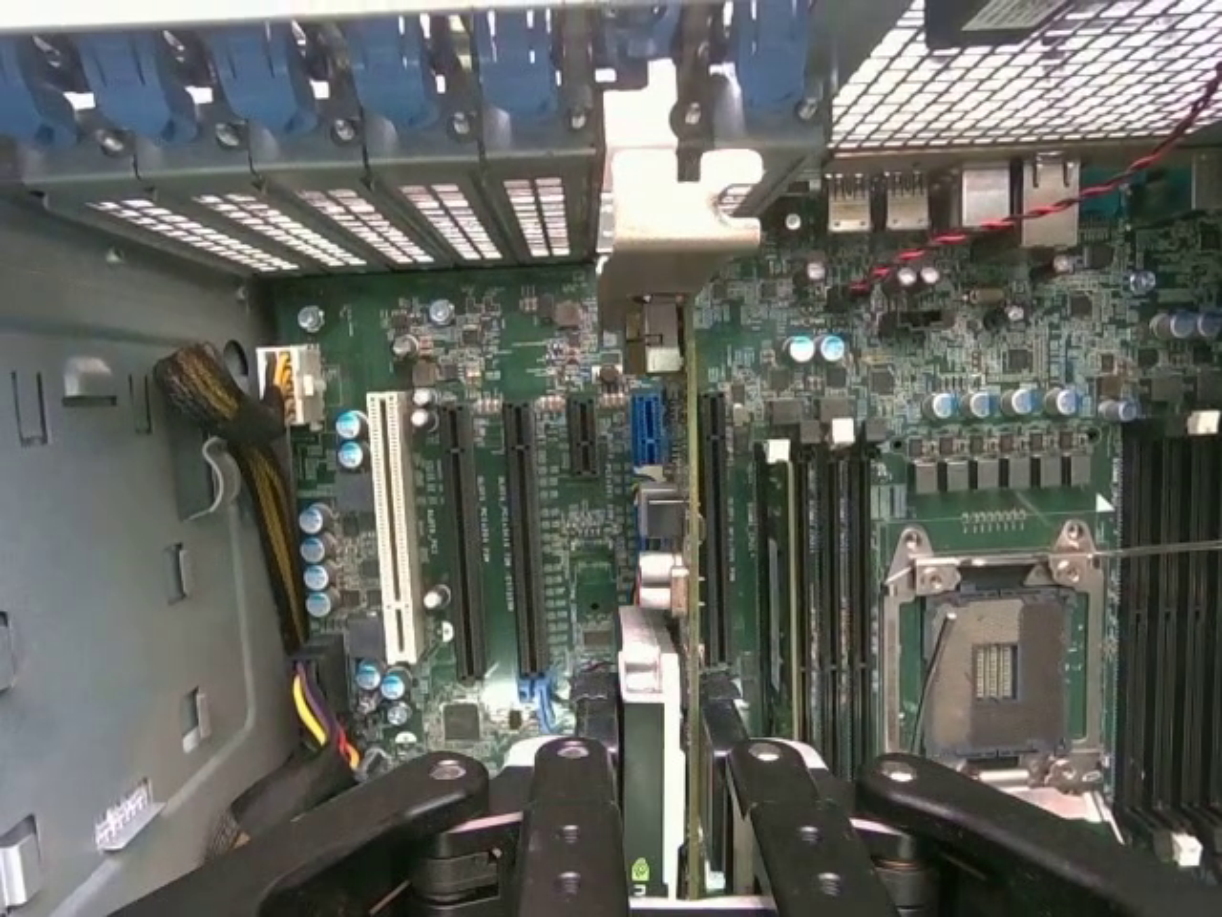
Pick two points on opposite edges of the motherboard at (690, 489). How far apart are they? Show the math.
Actual size ≈ 27.7 cm
Edge pixels: (296, 480), (1124, 500)
Size in the image = √((1124 − 296)² + (500 − 480)²) = 828 px
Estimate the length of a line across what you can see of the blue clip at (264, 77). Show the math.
Actual size ≈ 1.3 cm
Edge pixels: (223, 93), (302, 63)
Size in the image = √((302 − 223)² + (93 − 63)²) = 85 px
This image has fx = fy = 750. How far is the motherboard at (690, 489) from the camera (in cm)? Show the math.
Distance from the camera = focal length × actual size ÷ size in the image = 750 × 27.7 ÷ 828 = 25.1 cm
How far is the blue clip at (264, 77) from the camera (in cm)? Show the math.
Distance from the camera = focal length × actual size ÷ size in the image = 750 × 1.3 ÷ 85 = 11.5 cm
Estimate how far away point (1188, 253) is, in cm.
24.6
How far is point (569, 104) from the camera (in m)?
0.132
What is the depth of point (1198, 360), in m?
0.249
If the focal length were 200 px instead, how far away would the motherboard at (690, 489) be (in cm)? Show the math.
Distance from the camera = focal length × actual size ÷ size in the image = 200 × 27.7 ÷ 828 = 6.7 cm
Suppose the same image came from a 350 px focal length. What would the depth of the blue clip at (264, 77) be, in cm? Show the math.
Distance from the camera = focal length × actual size ÷ size in the image = 350 × 1.3 ÷ 85 = 5.4 cm
